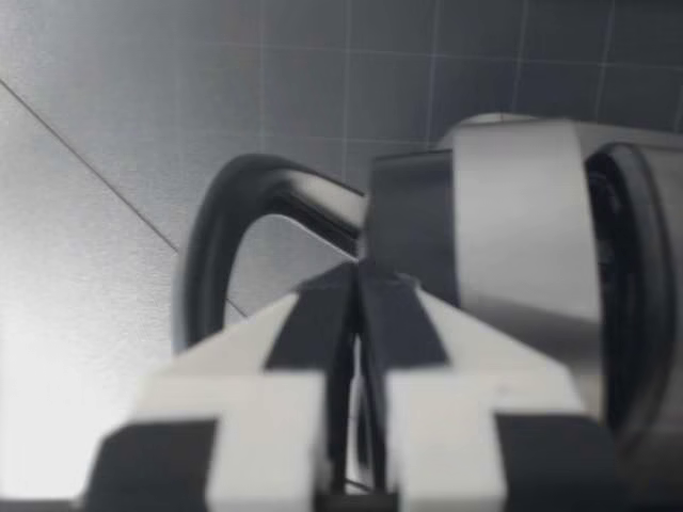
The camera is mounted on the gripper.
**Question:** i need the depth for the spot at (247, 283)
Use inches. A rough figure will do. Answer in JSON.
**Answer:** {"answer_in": 16}

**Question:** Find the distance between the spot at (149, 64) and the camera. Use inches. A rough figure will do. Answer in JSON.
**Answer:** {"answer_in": 15}

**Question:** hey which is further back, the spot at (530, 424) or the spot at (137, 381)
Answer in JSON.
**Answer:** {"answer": "spot at (137, 381)"}

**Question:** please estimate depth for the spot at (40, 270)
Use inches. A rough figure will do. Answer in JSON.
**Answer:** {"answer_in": 16}

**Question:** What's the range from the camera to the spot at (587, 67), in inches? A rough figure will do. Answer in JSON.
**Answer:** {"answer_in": 15}

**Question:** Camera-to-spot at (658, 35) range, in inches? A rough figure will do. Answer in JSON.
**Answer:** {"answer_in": 14}

